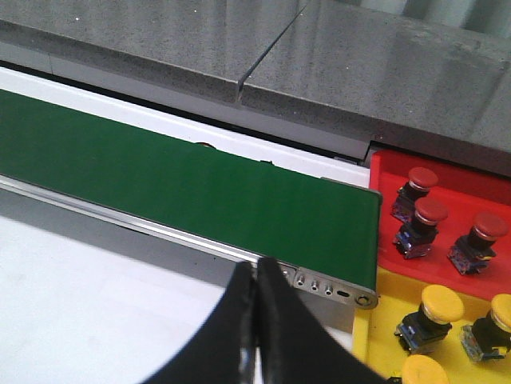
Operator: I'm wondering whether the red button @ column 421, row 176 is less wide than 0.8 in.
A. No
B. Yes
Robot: A. No
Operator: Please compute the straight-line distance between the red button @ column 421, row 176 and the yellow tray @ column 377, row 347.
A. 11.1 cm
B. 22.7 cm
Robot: B. 22.7 cm
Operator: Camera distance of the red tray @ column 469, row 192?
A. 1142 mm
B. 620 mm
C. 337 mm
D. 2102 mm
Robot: B. 620 mm
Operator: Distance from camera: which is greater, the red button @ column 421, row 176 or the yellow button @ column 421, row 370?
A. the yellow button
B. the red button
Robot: B. the red button
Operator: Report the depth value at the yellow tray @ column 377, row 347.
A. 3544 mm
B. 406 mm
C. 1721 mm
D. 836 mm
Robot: B. 406 mm
